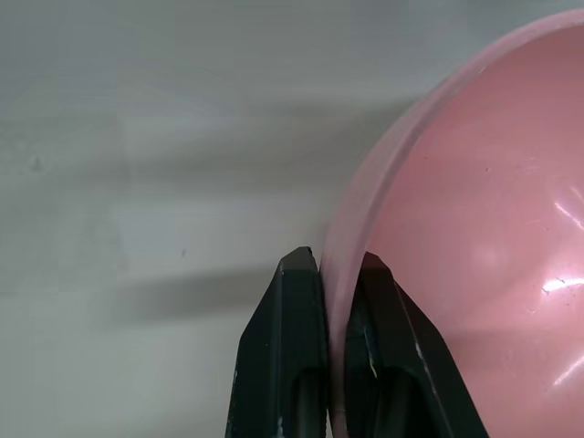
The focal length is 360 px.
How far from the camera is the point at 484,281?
0.420 ft

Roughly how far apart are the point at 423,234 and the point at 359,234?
0.201ft

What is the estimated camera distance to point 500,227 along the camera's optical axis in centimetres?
12.5

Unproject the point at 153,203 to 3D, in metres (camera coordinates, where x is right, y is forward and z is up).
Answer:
(-0.051, 0.138, 0.006)

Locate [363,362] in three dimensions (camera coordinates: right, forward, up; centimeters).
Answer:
(1.3, 6.2, -2.5)

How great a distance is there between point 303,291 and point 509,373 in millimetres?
113

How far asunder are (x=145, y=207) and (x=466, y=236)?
0.12 metres

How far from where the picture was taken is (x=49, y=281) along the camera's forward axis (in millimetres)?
126

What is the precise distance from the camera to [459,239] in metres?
0.12

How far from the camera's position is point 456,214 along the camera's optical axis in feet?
0.39

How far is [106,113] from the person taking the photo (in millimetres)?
137

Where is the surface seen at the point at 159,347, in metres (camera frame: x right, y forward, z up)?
(-0.046, 0.130, -0.047)

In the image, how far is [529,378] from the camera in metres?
0.14

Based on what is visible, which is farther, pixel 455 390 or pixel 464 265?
pixel 464 265

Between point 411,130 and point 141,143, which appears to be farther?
point 141,143

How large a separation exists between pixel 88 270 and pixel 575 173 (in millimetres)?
178

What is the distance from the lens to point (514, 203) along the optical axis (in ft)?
0.41

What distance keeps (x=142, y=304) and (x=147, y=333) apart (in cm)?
1.1

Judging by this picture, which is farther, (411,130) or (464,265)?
(464,265)

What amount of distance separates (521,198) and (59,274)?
16.6 cm

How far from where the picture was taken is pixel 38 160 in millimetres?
130
